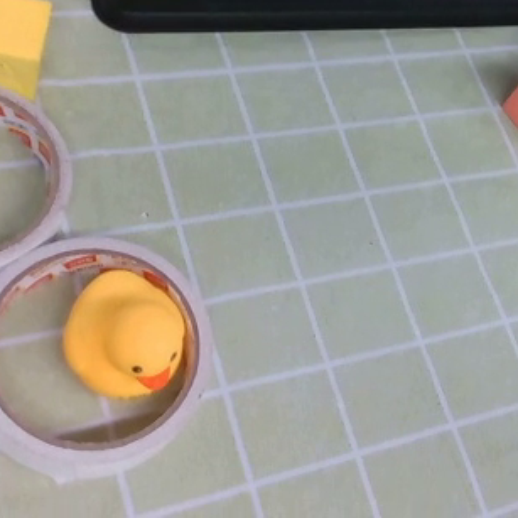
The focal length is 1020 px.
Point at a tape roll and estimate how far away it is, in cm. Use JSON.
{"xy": [68, 459], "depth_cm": 37.6}
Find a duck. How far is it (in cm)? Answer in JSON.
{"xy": [124, 331], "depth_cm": 39.1}
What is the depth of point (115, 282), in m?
0.41
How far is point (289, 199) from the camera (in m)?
0.49
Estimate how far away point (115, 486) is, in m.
0.39
